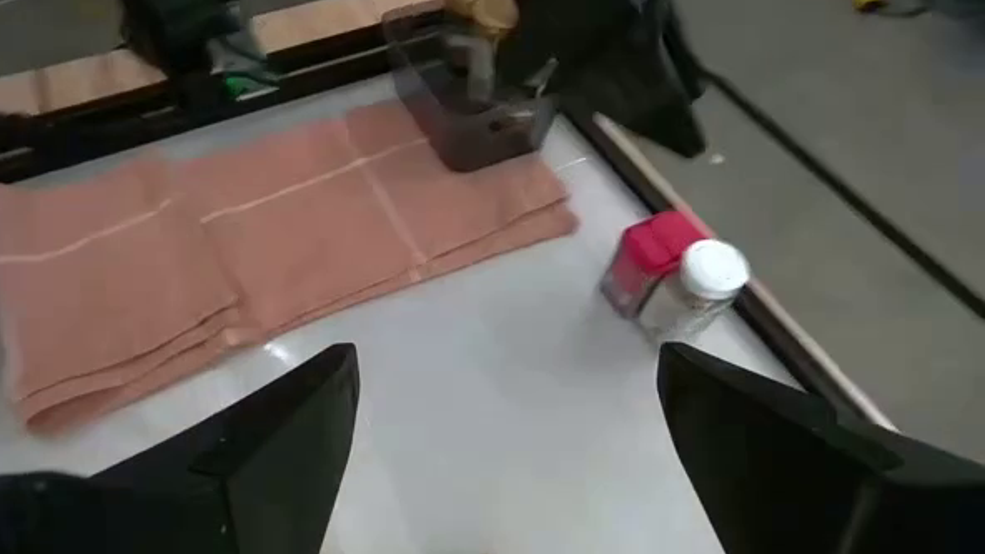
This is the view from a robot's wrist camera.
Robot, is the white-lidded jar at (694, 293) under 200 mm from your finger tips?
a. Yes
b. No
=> b
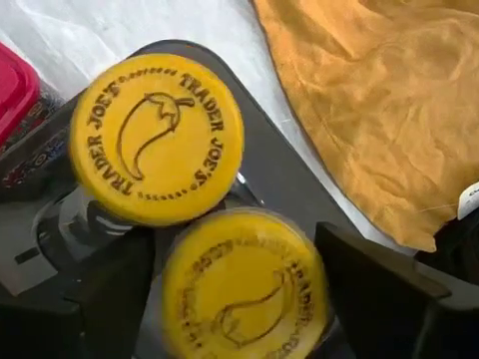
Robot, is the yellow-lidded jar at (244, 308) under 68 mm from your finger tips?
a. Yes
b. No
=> a
